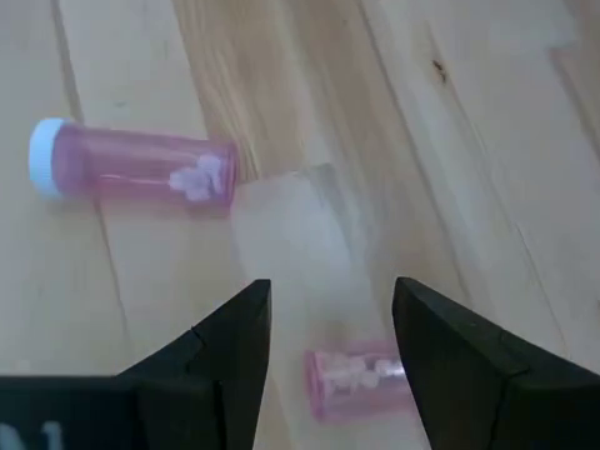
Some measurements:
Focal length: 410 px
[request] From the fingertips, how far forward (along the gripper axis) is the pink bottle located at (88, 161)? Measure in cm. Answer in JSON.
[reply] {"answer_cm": 3.9}
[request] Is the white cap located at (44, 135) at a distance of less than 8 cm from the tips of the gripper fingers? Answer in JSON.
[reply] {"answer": false}
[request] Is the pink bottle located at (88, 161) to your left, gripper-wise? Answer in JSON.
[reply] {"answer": true}
